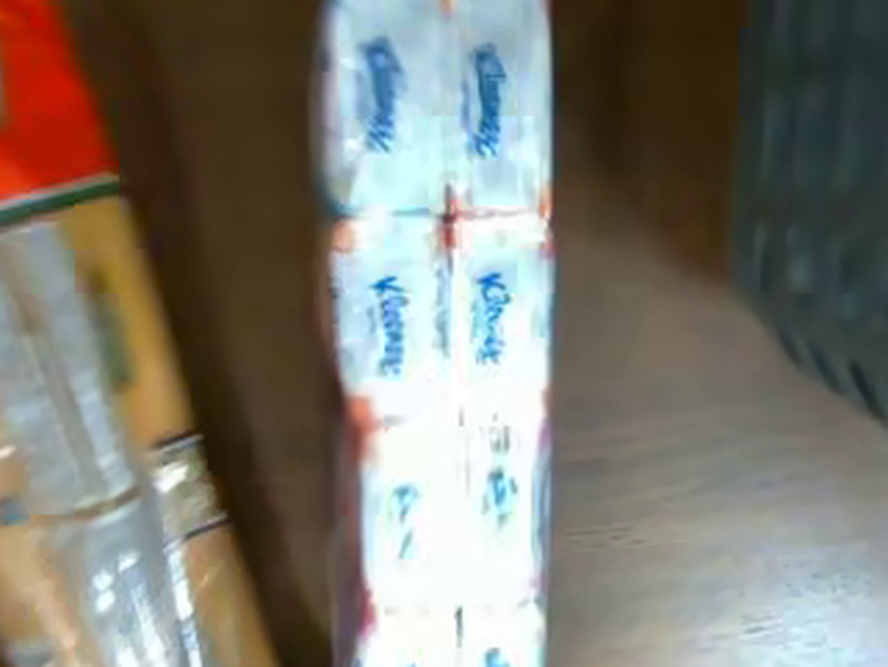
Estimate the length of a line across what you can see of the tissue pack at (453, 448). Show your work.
True size ≈ 5.6 cm
Edges: (347, 448), (549, 448)
Size in pixels = 549 - 347 = 202 px
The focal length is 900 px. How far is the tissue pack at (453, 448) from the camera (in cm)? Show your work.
Distance from the camera = focal length · true size / size in pixels = 900 · 5.6 / 202 = 25.0 cm
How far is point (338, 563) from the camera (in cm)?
28.4
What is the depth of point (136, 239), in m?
0.263
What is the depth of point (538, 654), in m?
0.270
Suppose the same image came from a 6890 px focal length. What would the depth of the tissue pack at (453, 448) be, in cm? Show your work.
Distance from the camera = focal length · true size / size in pixels = 6890 · 5.6 / 202 = 191.0 cm
